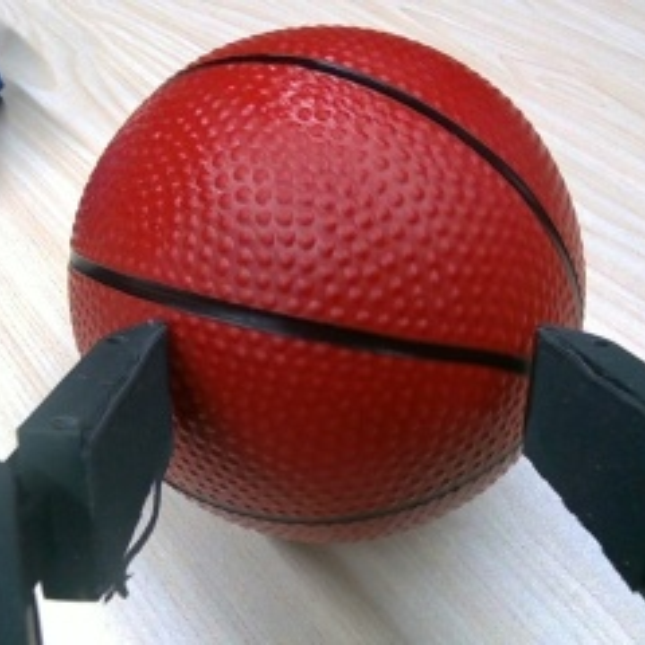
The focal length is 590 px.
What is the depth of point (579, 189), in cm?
25.8
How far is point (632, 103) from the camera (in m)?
0.289
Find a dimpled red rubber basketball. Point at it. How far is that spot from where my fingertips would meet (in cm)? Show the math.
Where the fingertips would meet: at (343, 356), depth ≈ 11.2 cm
Dimpled red rubber basketball: at (329, 216), depth ≈ 8.8 cm
Forward = object depth − fingertip depth = 8.8 − 11.2 = -2.4 cm
Right of the fingertips ≈ -0.4 cm
Down from the fingertips ≈ -2.2 cm
Straight-line distance = √(forward² + right² + down²) = √((-2.4)² + (-0.4)² + (-2.2)²) = 3.3 cm
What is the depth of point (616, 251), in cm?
23.7
